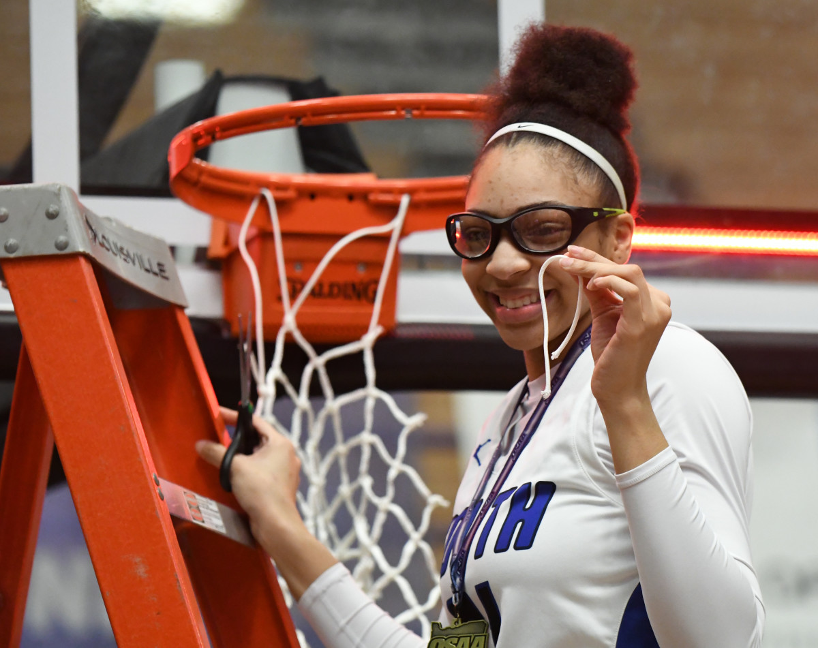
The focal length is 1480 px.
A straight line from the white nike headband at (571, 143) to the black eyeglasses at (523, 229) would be 0.09 m long.
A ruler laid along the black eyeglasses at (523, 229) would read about 0.16 m.
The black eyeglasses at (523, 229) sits 1.32 m from the camera.
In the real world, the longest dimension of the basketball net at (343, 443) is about 0.56 m.
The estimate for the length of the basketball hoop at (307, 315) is 0.66 m.
